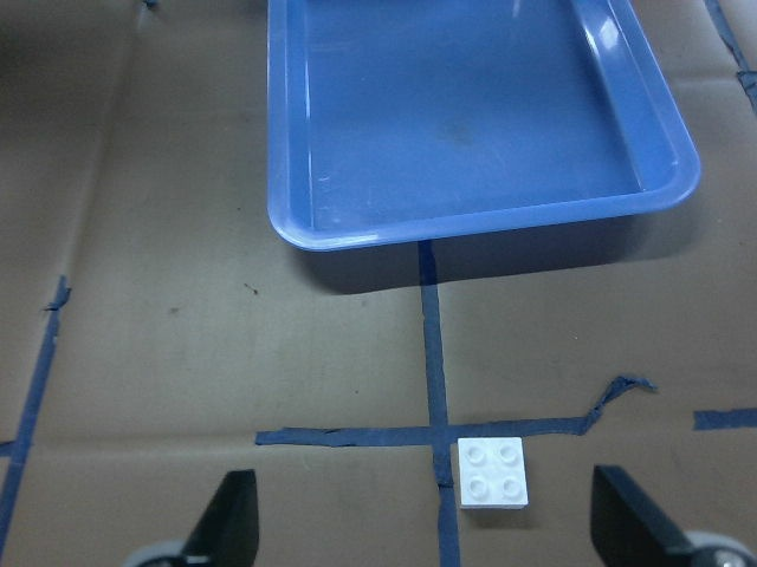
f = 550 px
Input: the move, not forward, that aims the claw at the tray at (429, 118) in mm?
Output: right 23 mm, then up 156 mm
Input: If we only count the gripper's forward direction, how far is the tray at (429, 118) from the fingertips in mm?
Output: 254 mm
